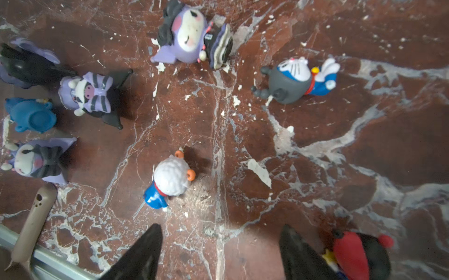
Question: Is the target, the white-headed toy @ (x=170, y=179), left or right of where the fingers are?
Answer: Left

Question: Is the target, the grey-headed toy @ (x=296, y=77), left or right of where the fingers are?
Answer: Right

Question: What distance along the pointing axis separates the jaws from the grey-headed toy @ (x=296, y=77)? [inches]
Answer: 1.9 inches

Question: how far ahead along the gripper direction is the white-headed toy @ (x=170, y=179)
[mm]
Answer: 38 millimeters

